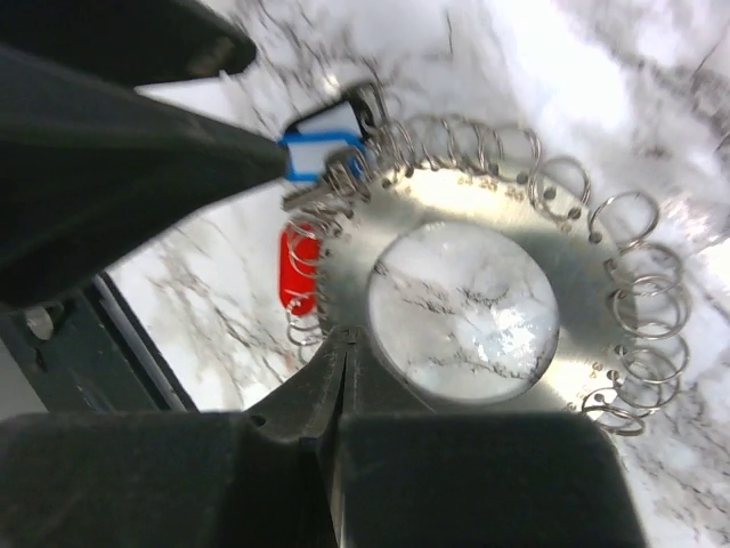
[request] Depth to the spot at x=94, y=96, please. (Unit: cm)
[reply] 8.1cm
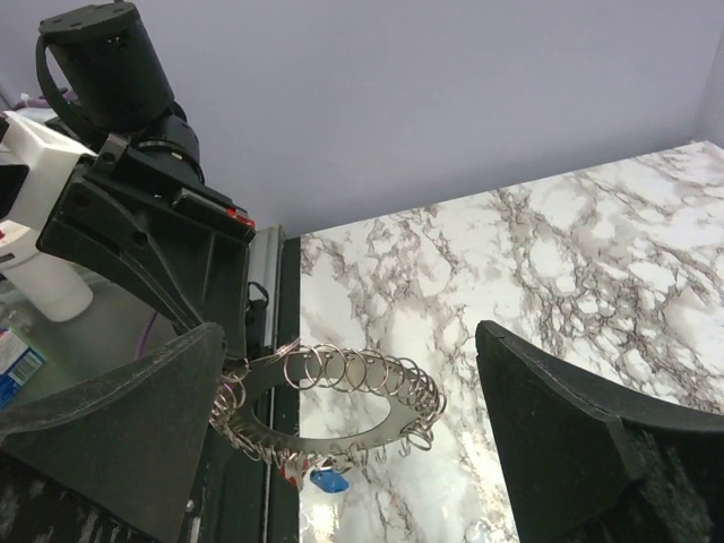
[request] Depth to the spot at x=619, y=337, please. (Unit: cm)
[reply] 48.9cm
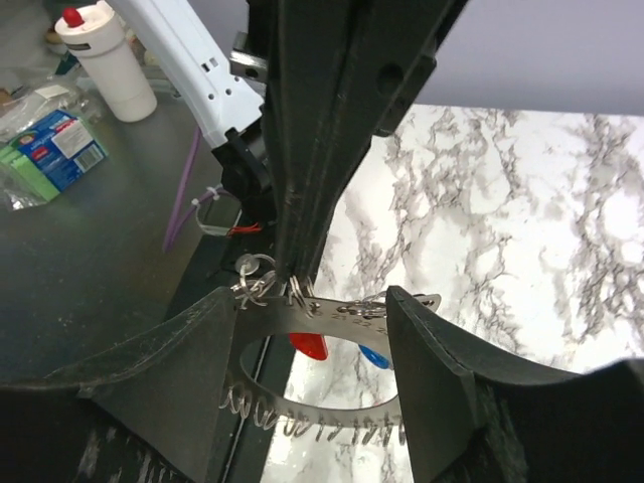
[request] Depth to the spot at x=353, y=327, please. (Unit: cm)
[reply] 17.0cm
